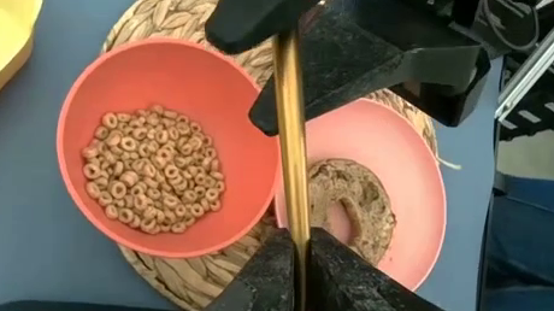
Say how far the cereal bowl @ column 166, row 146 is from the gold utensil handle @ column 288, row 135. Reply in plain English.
Measured point to point, the cereal bowl @ column 166, row 146 and the gold utensil handle @ column 288, row 135 are 0.219 meters apart.

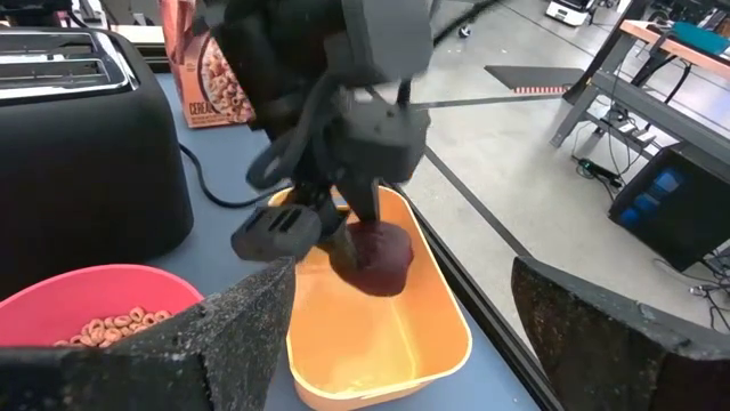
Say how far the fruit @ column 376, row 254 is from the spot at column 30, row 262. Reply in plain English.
Measured point to point, the fruit @ column 376, row 254 and the spot at column 30, row 262 are 0.265 meters apart.

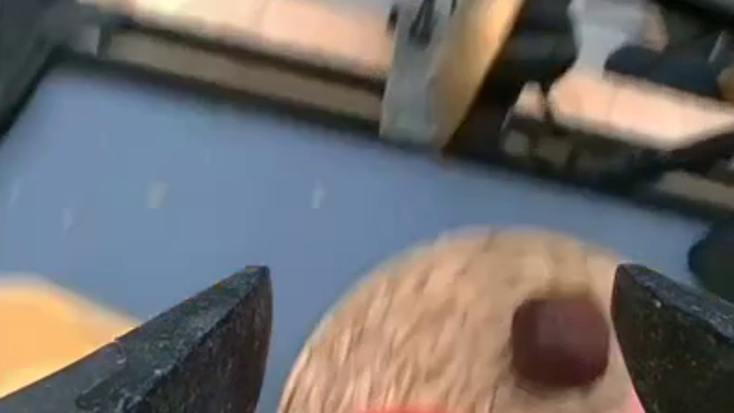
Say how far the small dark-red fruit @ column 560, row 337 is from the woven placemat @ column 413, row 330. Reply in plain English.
Measured point to point, the small dark-red fruit @ column 560, row 337 and the woven placemat @ column 413, row 330 are 0.106 meters apart.

